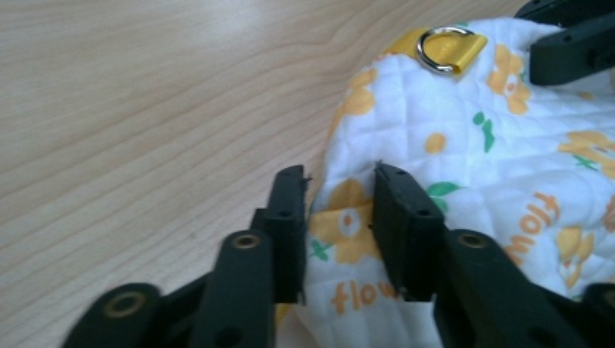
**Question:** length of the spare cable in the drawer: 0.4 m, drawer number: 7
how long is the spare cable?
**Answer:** 0.4 m

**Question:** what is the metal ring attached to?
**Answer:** a yellow tab on the edge of the fabric

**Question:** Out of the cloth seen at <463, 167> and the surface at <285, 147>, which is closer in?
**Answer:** the cloth seen at <463, 167>

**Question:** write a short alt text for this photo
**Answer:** black robot gripper fingers at a quilted fabric item with a floral print on a wooden surface.

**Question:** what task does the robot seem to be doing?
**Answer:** handling or gripping a fabric item

